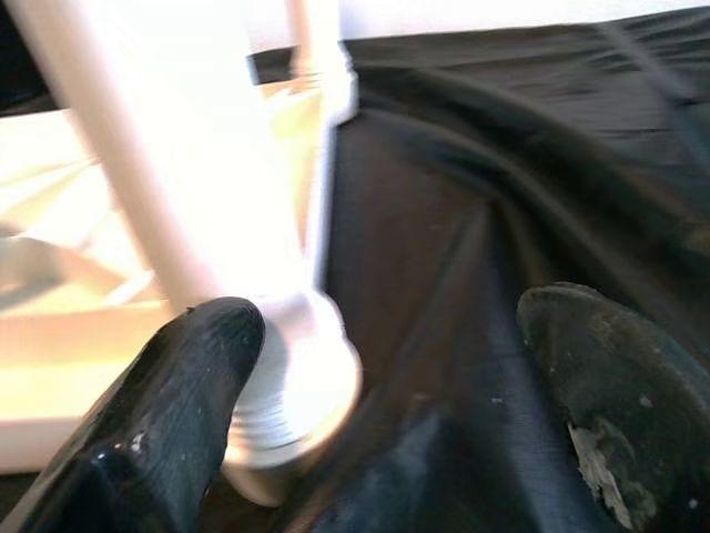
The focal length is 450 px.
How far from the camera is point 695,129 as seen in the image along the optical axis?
296 millimetres

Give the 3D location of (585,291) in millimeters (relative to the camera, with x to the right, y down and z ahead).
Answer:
(45, 6, 86)

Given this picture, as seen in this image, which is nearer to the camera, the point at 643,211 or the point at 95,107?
the point at 95,107

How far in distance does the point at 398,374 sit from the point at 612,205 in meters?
0.161

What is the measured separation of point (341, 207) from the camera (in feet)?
0.839

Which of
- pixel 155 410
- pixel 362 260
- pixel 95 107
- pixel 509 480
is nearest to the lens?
pixel 155 410

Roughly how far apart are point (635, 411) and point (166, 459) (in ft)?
0.222

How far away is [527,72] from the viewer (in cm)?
39.6

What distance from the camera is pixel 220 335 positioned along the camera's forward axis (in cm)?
8.0

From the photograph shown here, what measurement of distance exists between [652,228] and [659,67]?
26.2cm

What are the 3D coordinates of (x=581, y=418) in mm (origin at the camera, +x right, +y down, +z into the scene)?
(40, 28, 78)

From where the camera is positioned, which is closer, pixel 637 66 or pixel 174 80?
pixel 174 80

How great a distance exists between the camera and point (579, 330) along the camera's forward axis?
3.11 inches

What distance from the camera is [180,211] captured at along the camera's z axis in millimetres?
93

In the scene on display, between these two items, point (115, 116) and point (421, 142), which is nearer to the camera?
point (115, 116)

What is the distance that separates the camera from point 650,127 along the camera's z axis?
302 mm

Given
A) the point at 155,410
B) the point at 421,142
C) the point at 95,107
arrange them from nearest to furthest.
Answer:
the point at 155,410
the point at 95,107
the point at 421,142

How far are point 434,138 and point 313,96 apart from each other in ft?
0.352

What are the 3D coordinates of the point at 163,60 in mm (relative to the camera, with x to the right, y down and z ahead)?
(-36, -37, 83)

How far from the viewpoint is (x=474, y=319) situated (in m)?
0.181

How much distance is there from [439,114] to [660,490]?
303 mm

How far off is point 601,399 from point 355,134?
0.280 m

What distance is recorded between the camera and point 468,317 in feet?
0.598
